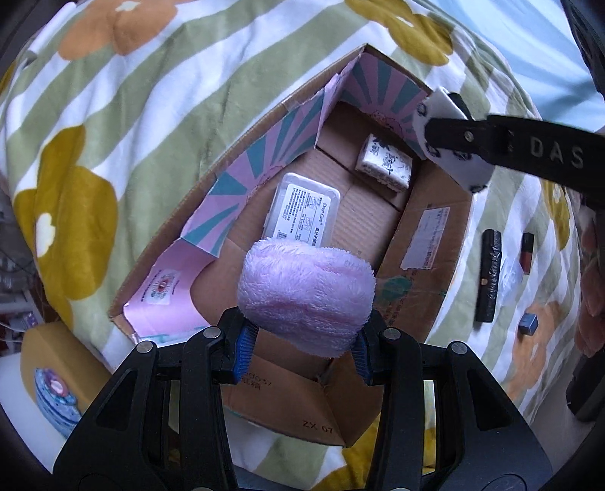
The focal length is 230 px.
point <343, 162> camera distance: 0.25 metres.
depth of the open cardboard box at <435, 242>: 0.18 metres.
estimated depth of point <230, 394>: 0.11 metres.
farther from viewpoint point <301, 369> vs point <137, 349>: Point <301, 369>.
